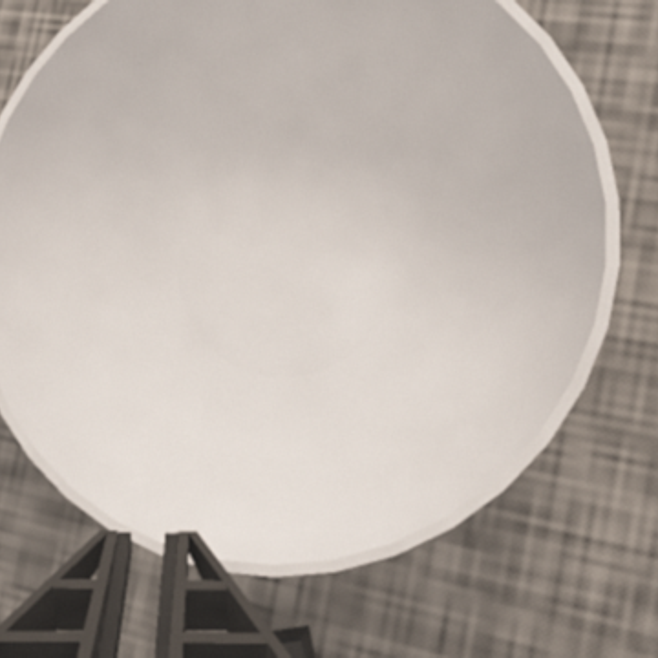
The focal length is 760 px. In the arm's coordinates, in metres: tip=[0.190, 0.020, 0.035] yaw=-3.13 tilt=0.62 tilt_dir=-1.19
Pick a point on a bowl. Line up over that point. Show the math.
Bowl: at (291, 267)
Where the gripper would land, going straight down: (261, 486)
Error right in the picture ≈ 0.007 m
Error up in the picture ≈ 0.070 m
Picture right, in the arm's axes = (cos(yaw), sin(yaw)) = (cos(-3.13), sin(-3.13)) = (-1.000, -0.012)
Picture up, in the arm's axes = (-sin(yaw), cos(yaw)) = (0.012, -1.000)
Move = error right * picture right + error up * picture up = 0.007 * (-1.000, -0.012) + 0.070 * (0.012, -1.000) = (-0.006, -0.070) m
New position = tip + move = (0.190, 0.020) + (-0.006, -0.070) = (0.184, -0.050) m
Length of the move = sqrt((-0.006)^2 + (-0.070)^2) = 0.070 m
Already lined up (within 0.02 m)? 0.070 >= 0.02, so no
